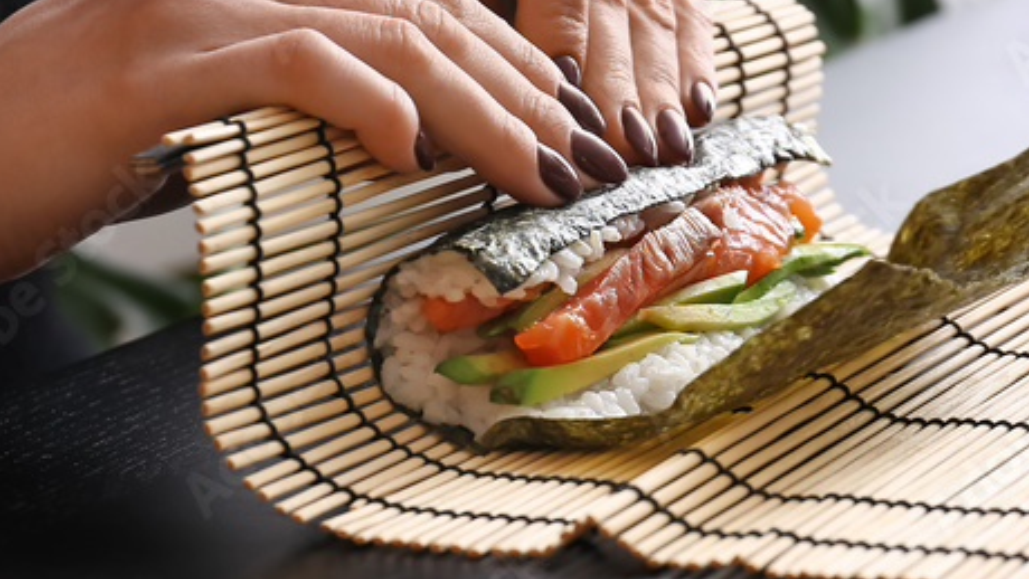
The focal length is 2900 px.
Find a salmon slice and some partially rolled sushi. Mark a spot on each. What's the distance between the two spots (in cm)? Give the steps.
Salmon slice: pixel (622, 291), depth ≈ 65.3 cm
Partially rolled sushi: pixel (683, 293), depth ≈ 67.0 cm
Gap in the image plane ≈ 1.5 cm
Depth gap = 67.0 − 65.3 = 1.7 cm
Straight-line distance = √(gap in the image plane² + depth gap²) = √(1.5² + 1.7²) = 2.3 cm
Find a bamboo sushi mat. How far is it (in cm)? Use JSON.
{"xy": [828, 439], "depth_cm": 62.1}
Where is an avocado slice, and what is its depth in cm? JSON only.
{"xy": [576, 372], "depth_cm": 63.9}
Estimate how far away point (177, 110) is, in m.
0.630
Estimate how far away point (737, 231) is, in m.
0.685
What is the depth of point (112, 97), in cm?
63.0
